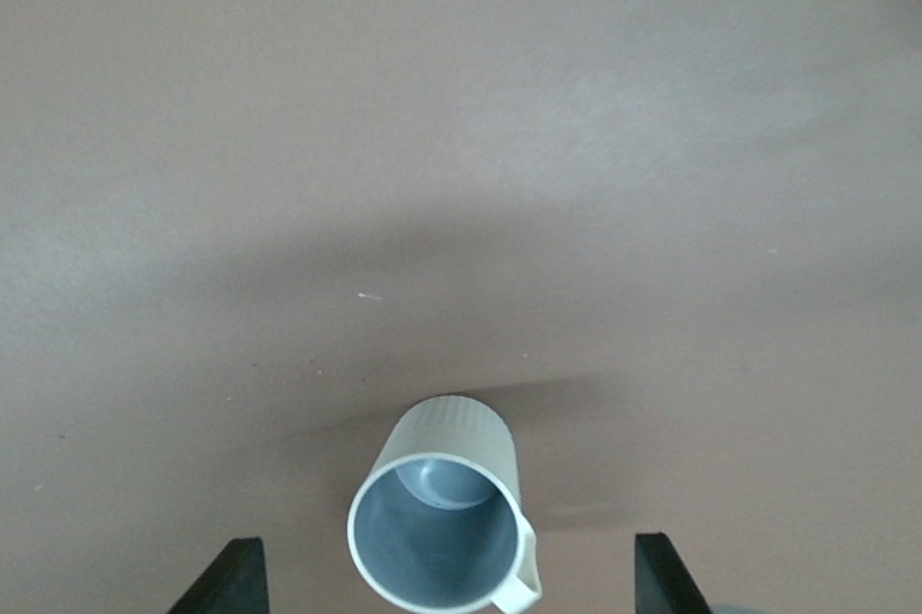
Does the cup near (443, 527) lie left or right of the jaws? left
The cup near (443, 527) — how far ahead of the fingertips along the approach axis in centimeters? 19.8 cm
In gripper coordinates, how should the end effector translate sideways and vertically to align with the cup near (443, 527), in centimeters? left 1.7 cm, down 8.8 cm
